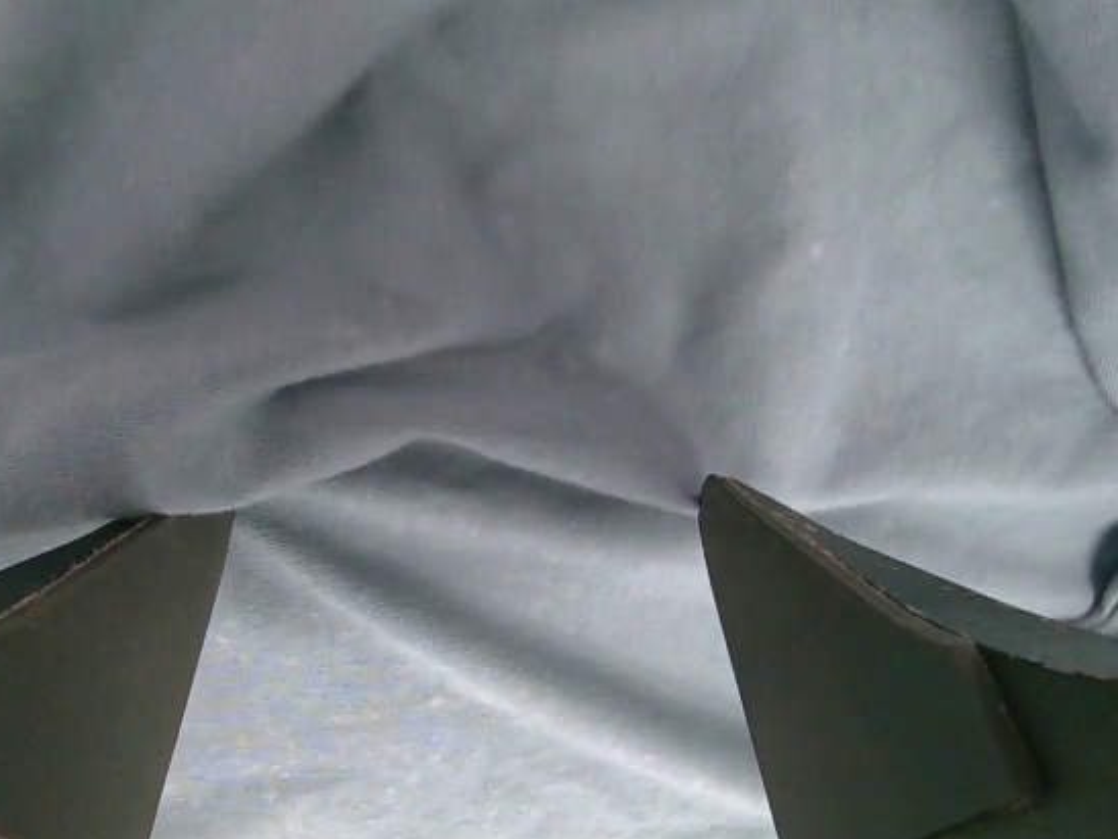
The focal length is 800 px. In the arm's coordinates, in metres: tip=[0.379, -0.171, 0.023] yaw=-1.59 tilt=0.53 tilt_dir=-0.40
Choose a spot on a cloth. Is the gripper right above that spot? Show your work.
Cloth: at (421, 235)
Going straight down, the gripper lands at: (459, 487)
Gap right in the picture ≈ -0.006 m
Gap up in the picture ≈ 0.049 m
Picture right, in the arm's axes = (cos(yaw), sin(yaw)) = (cos(-1.59), sin(-1.59)) = (-0.019, -1.000)
Picture up, in the arm's axes = (-sin(yaw), cos(yaw)) = (1.000, -0.019)
Move = gap right × picture right + gap up × picture up = -0.006 × (-0.019, -1.000) + 0.049 × (1.000, -0.019) = (0.049, 0.005) m
Target = tip + move = (0.379, -0.171) + (0.049, 0.005) = (0.428, -0.166) m
Distance to move = √(0.049² + 0.005²) = 0.049 m
Lined up (within 0.02 m)? 0.049 ≥ 0.02, so no
